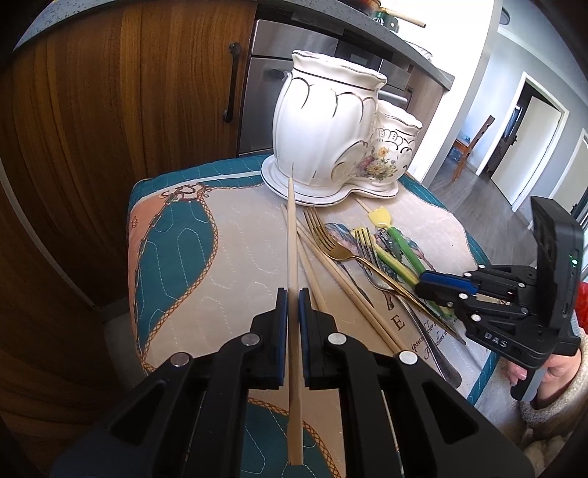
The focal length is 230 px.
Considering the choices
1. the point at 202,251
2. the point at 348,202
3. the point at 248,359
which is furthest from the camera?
the point at 348,202

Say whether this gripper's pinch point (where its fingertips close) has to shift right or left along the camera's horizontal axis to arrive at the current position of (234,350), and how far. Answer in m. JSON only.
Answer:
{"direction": "left", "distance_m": 0.019}

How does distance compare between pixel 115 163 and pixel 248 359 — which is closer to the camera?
pixel 248 359

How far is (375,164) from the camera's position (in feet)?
0.711

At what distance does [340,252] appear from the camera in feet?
0.680

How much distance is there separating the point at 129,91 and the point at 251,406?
40.0cm

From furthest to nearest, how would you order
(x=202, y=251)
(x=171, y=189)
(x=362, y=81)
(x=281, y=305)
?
(x=171, y=189) → (x=202, y=251) → (x=362, y=81) → (x=281, y=305)

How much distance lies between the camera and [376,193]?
0.255m

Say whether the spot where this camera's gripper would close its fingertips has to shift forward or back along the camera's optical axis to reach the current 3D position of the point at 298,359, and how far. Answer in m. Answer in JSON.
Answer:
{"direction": "back", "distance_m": 0.023}

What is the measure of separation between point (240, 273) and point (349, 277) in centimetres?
9.3

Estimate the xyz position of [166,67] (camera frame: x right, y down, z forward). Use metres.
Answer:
(-0.186, -0.260, 0.223)

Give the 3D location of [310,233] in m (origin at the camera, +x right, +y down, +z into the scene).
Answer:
(0.019, -0.008, 0.215)

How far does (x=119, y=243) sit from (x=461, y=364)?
592 mm

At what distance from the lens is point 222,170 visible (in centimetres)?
24.8

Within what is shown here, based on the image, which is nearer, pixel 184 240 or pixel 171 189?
pixel 184 240

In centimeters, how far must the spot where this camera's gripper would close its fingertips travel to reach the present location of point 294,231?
5.0

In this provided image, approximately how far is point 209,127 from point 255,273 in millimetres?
316

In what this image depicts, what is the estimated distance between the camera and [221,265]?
6.85 inches

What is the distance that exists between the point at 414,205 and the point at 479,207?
88.47 inches

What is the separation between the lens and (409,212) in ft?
0.919

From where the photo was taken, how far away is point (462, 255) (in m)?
0.246

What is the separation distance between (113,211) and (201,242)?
307mm

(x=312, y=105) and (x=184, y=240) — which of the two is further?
(x=184, y=240)

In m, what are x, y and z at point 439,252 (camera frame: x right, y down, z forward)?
(0.188, 0.013, 0.241)

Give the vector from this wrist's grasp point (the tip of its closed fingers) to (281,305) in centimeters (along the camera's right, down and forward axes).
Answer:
(-0.4, -0.5, -2.7)

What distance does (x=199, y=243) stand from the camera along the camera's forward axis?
0.180 m

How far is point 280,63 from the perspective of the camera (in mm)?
328
